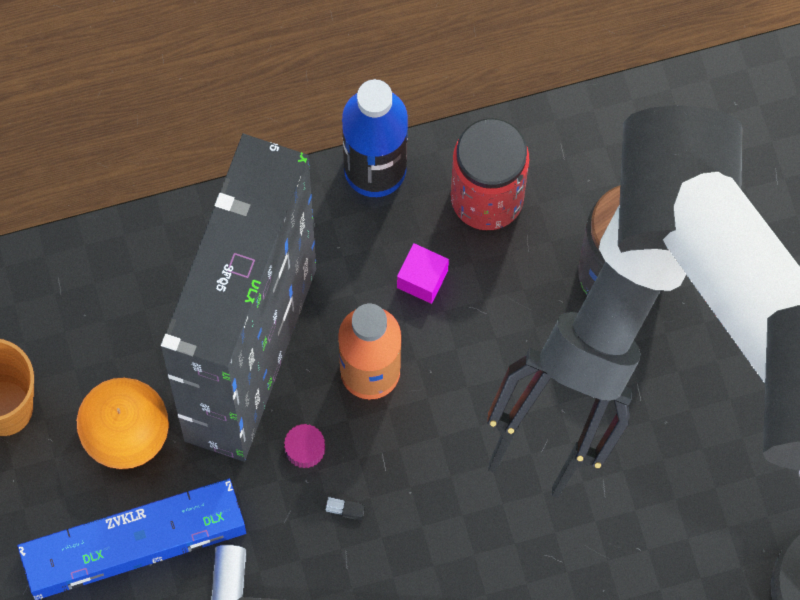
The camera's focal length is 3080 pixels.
Q1. Depth of the point at (371, 71) from the viewer?
A. 28.87 meters
B. 7.17 meters
C. 3.57 meters
D. 14.38 meters
A1. C. 3.57 meters

Q2. Depth of the cap at (304, 446) from the viewer?
A. 2.73 meters
B. 1.44 meters
C. 5.20 meters
D. 9.90 meters
A2. A. 2.73 meters

Q3. Depth of the box at (131, 539) from the viewer?
A. 5.61 meters
B. 2.69 meters
A3. B. 2.69 meters

Q4. Depth of the jar at (489, 174) from the viewer?
A. 2.69 meters
B. 1.24 meters
A4. A. 2.69 meters

